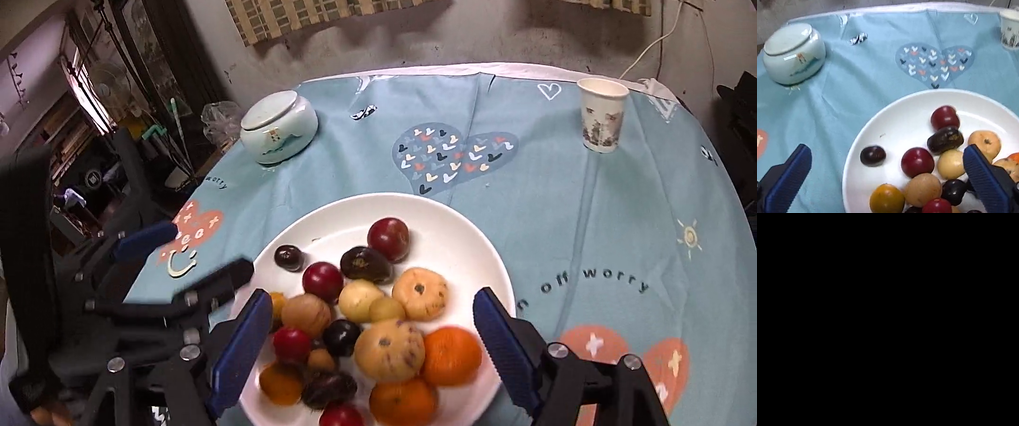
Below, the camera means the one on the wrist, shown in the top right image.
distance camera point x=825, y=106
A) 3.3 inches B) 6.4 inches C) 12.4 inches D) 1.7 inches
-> C
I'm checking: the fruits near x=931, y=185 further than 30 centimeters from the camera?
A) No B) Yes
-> A
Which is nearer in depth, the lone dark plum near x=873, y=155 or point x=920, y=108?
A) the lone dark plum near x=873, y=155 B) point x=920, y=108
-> A
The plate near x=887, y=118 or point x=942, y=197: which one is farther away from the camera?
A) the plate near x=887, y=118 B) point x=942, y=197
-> A
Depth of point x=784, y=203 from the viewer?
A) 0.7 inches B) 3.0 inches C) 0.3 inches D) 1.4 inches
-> B
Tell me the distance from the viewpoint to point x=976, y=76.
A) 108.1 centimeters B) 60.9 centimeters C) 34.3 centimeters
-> C
